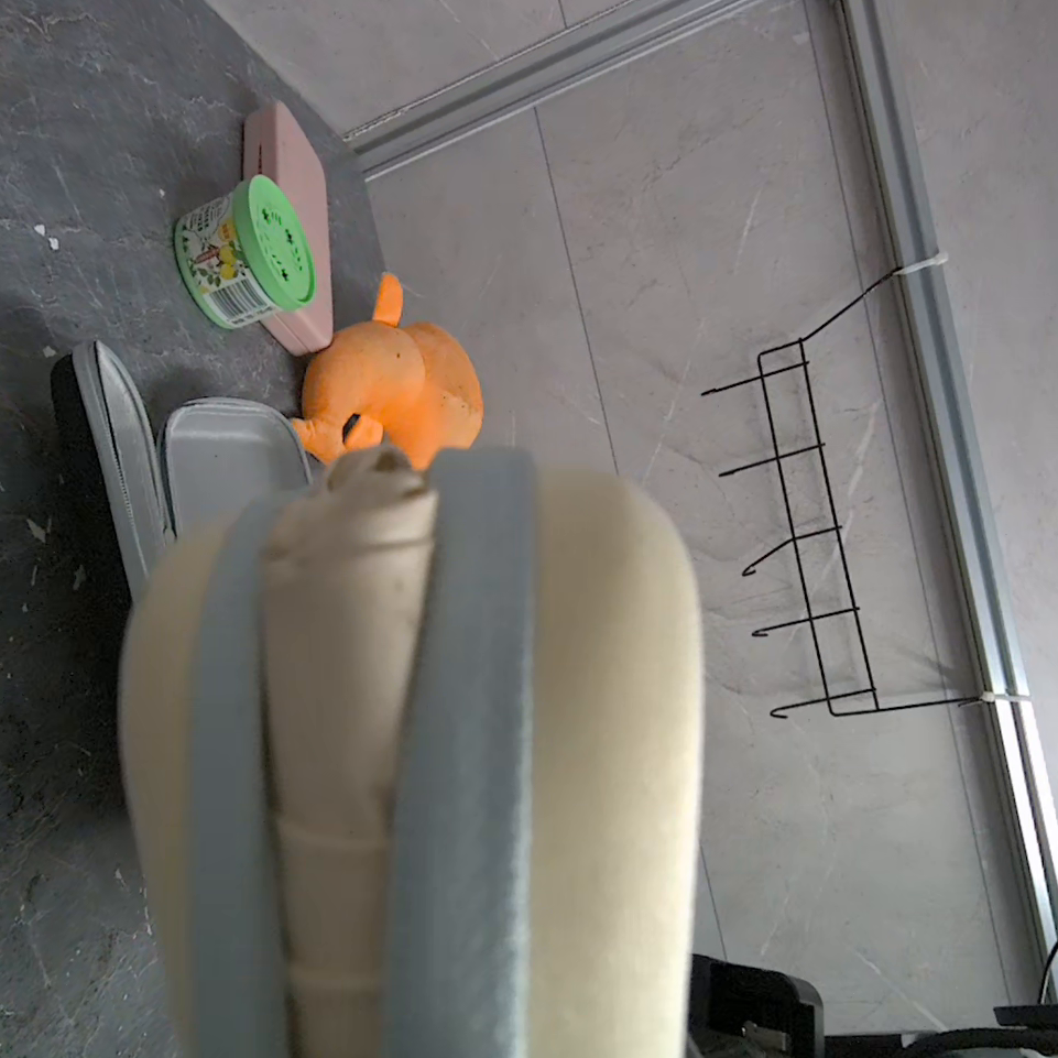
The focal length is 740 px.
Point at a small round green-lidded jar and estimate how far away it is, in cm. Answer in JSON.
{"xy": [244, 258], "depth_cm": 39.9}
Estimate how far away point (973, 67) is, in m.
0.64
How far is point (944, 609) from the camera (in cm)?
69.9
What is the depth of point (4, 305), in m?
0.29
